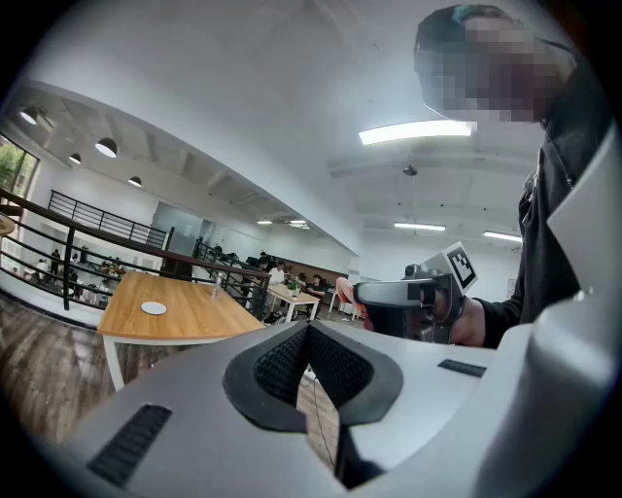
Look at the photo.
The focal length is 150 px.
How far apart are the spot at <357, 179> and the spot at <305, 169> in real space, point to point? 1.23 m
Find the real distance, not the image one, between the spot at <273, 299> and the spot at <177, 210>. 6.32 m
Between the spot at <375, 197> and the spot at <262, 125>, which is nearer the lens? the spot at <262, 125>
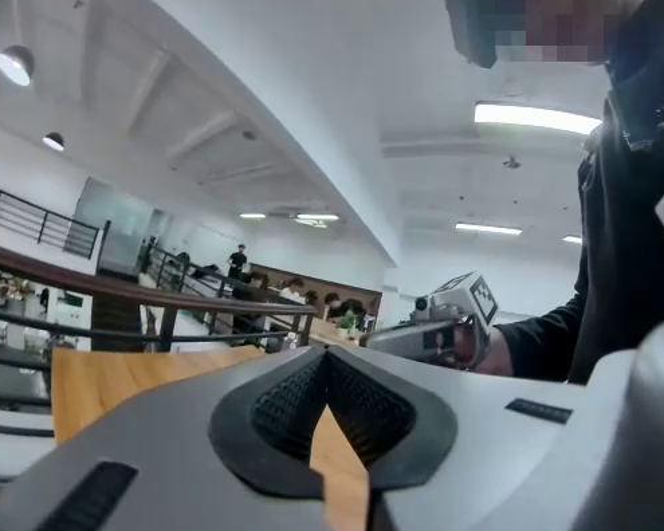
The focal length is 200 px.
How far apart are the spot at <391, 101> and the spot at <346, 244> in real space, point to point? 3.59 m
Find the real distance, not the image one, between the spot at <172, 158> and the spot at <340, 98>. 4.96 m
Between the spot at <346, 244> and the spot at <496, 132>, which is nearer the lens? the spot at <496, 132>
